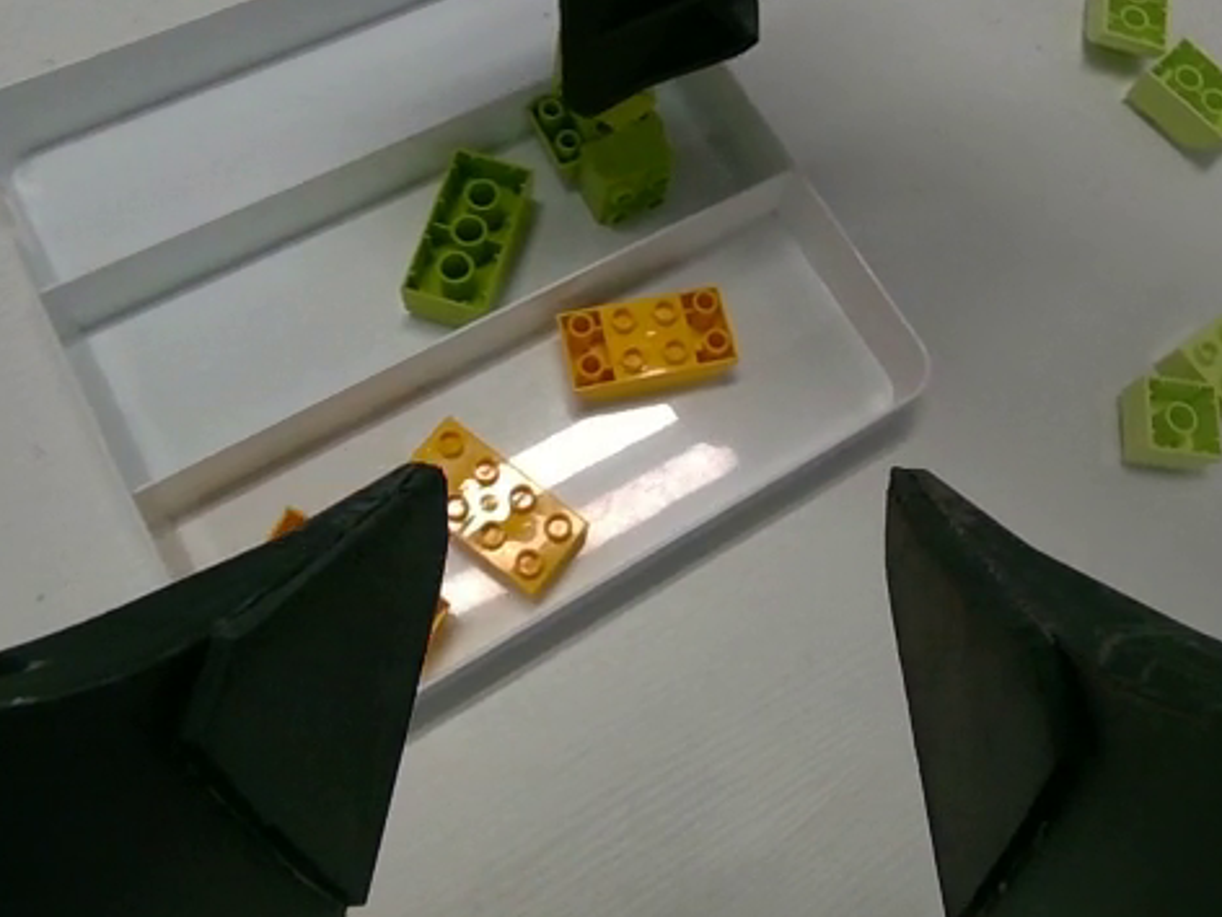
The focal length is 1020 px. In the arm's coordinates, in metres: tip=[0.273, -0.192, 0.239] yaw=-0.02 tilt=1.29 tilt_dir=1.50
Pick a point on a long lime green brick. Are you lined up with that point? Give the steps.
Long lime green brick: pixel (1187, 94)
Where the gripper would land if it went straight down: (578, 674)
Error right in the picture ≈ 0.262 m
Error up in the picture ≈ 0.258 m
Picture right, in the arm's axes = (cos(yaw), sin(yaw)) = (cos(-0.02), sin(-0.02)) = (1.000, -0.020)
Picture up, in the arm's axes = (-sin(yaw), cos(yaw)) = (0.020, 1.000)
Move = error right × picture right + error up × picture up = 0.262 × (1.000, -0.020) + 0.258 × (0.020, 1.000) = (0.267, 0.253) m
New position = tip + move = (0.273, -0.192) + (0.267, 0.253) = (0.540, 0.061) m
Distance to move = √(0.267² + 0.253²) = 0.368 m
Lined up (within 0.02 m)? 0.368 ≥ 0.02, so no
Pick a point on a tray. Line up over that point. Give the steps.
Tray: pixel (218, 185)
Where the gripper would land if it went straight down: (578, 674)
Error right in the picture ≈ -0.151 m
Error up in the picture ≈ 0.180 m
Picture right, in the arm's axes = (cos(yaw), sin(yaw)) = (cos(-0.02), sin(-0.02)) = (1.000, -0.020)
Picture up, in the arm's axes = (-sin(yaw), cos(yaw)) = (0.020, 1.000)
Move = error right × picture right + error up × picture up = -0.151 × (1.000, -0.020) + 0.180 × (0.020, 1.000) = (-0.147, 0.183) m
New position = tip + move = (0.273, -0.192) + (-0.147, 0.183) = (0.126, -0.009) m
Distance to move = √((-0.147)² + 0.183²) = 0.235 m
Lined up already (within 0.02 m)? 0.235 ≥ 0.02, so no
